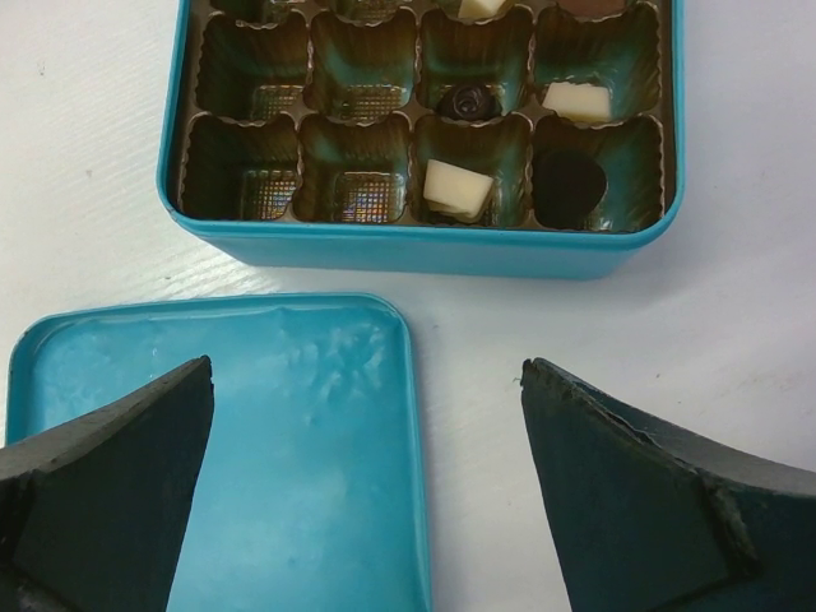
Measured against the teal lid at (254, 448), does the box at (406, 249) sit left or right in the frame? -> right
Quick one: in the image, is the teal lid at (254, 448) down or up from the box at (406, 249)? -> down
